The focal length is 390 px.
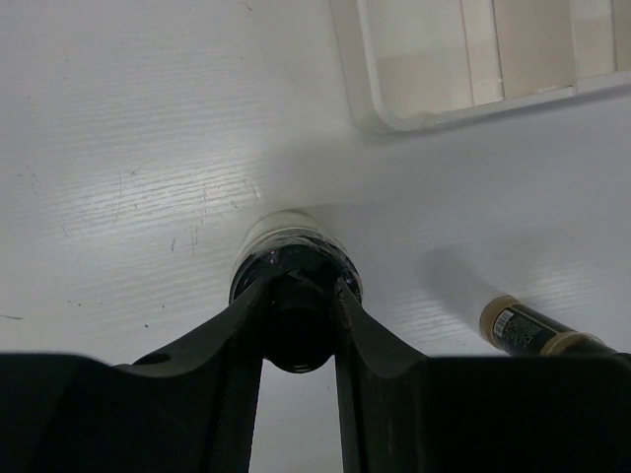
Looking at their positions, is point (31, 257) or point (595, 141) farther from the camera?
point (595, 141)

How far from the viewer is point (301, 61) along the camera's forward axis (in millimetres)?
250

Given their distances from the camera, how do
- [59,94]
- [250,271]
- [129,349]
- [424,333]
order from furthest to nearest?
1. [424,333]
2. [129,349]
3. [59,94]
4. [250,271]

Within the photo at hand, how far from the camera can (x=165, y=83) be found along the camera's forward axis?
0.795 ft

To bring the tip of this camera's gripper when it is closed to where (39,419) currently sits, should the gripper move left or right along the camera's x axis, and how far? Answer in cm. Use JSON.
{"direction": "left", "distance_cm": 1.7}

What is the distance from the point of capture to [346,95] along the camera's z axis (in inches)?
10.12

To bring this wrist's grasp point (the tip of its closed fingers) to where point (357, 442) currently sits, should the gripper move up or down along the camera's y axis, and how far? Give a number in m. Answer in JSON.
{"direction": "down", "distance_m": 0.018}

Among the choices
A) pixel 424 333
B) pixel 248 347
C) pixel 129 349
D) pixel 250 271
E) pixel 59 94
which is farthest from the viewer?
pixel 424 333

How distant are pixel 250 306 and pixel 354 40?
0.147 m

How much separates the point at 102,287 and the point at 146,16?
175 millimetres

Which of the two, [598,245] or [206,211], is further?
[598,245]

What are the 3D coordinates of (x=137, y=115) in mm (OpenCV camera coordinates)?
(-113, -79, 243)

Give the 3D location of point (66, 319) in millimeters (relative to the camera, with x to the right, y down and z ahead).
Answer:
(-167, 53, 257)

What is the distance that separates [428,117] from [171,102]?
0.537 feet

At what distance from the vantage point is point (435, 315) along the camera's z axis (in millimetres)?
289

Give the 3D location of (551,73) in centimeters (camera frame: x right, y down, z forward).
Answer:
(13.2, -9.4, 21.4)

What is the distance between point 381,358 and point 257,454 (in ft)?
0.856

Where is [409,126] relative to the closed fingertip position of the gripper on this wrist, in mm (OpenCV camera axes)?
(47, -66, 19)

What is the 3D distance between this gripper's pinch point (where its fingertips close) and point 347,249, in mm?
127

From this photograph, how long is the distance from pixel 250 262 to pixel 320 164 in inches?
4.83

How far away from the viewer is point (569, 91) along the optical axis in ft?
0.580

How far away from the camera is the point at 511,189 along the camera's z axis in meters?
0.280

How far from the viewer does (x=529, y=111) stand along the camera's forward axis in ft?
0.896

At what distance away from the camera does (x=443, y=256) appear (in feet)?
0.926

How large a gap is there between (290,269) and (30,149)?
0.655ft

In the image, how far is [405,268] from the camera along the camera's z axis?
28.0cm

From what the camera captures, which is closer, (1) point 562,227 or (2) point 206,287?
(2) point 206,287
